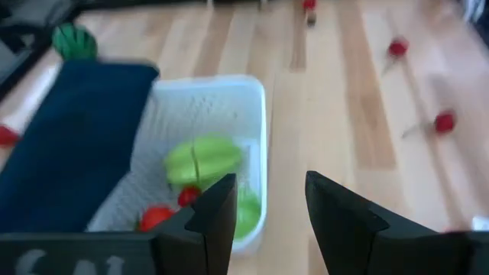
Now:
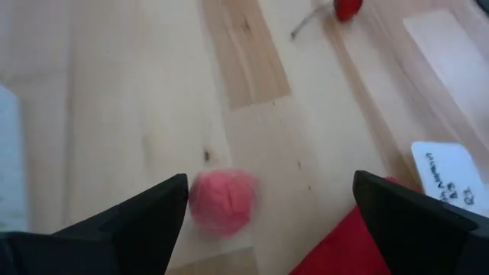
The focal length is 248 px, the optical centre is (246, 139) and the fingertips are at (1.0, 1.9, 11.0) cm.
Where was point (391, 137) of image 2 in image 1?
[459, 210]
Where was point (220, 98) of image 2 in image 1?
[353, 161]
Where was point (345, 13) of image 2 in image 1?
[442, 128]
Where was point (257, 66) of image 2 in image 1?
[378, 149]
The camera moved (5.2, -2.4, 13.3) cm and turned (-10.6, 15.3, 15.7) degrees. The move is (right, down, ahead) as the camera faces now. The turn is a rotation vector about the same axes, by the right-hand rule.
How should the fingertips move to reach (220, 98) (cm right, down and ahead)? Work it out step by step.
In image 1: (353, 161)
Lens distortion: small
Without the rotation = (353, 161) rotated by (10.6, -15.3, -15.7) degrees = (278, 96)
Disparity in x = 278 - 220 = 58 px
Pixels from centre = 278 - 246 = 32 px
Depth = (focal length * move right - pixels from centre * move ahead) / disparity = (248 * 5.2 - 32 * 13.3) / 58 = (1289.6 - 425.6) / 58 = 864 / 58 = 14.9 cm
Right of the camera = (x - centre x) * depth / focal length = (220 - 246) * 14.9 / 248 = -1.6 cm
Down from the camera = (y - centre y) * depth / focal length = (98 - 139) * 14.9 / 248 = -2.5 cm
Offset = (right, down, depth) - fingertips = (-1.6, -2.5, 14.9) - (1.0, 1.9, 11.0) = (-2.6, -4.4, 3.9) cm
Between the fingers? no
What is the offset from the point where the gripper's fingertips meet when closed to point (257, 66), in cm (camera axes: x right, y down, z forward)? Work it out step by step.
In image 1: (378, 149)
Lens distortion: small
Without the rotation = (378, 149) rotated by (10.6, -15.3, -15.7) degrees = (296, 79)
Disparity in x = 296 - 257 = 39 px
Pixels from centre = 296 - 246 = 50 px
Depth = (focal length * move right - pixels from centre * move ahead) / disparity = (248 * 5.2 - 50 * 13.3) / 39 = (1289.6 - 665) / 39 = 624.6 / 39 = 16.0 cm
Right of the camera = (x - centre x) * depth / focal length = (257 - 246) * 16.0 / 248 = 0.7 cm
Down from the camera = (y - centre y) * depth / focal length = (66 - 139) * 16.0 / 248 = -4.7 cm
Offset = (right, down, depth) - fingertips = (0.7, -4.7, 16.0) - (1.0, 1.9, 11.0) = (-0.3, -6.6, 5.0) cm
Between the fingers? no
